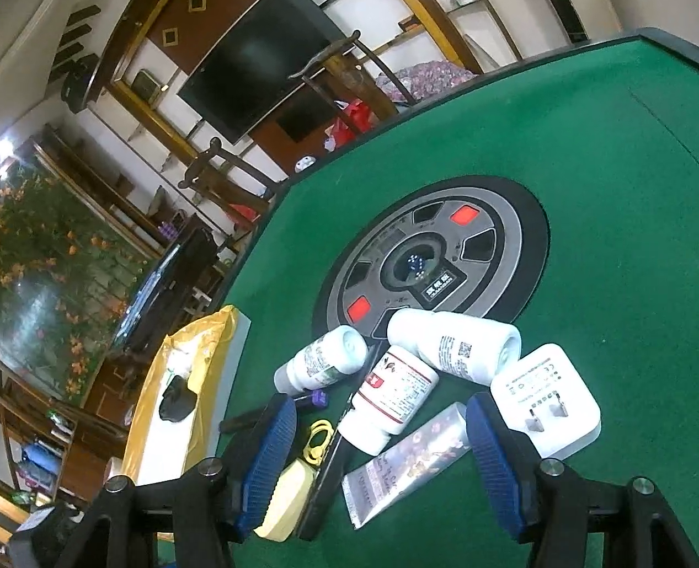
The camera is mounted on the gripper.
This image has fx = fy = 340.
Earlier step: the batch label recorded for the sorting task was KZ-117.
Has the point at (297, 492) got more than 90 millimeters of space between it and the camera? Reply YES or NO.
YES
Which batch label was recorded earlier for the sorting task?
The recorded batch label was KZ-117.
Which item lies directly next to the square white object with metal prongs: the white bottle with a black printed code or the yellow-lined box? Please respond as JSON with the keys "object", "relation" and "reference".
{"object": "white bottle with a black printed code", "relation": "next to", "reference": "square white object with metal prongs"}
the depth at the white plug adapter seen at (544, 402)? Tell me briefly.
It's about 121 millimeters away.
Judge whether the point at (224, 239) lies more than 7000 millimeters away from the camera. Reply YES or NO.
NO
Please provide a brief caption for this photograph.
Gripper above assorted items on a table
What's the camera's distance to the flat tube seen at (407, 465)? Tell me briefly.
Around 155 millimeters.
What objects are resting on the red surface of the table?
The table surface is green, not red.
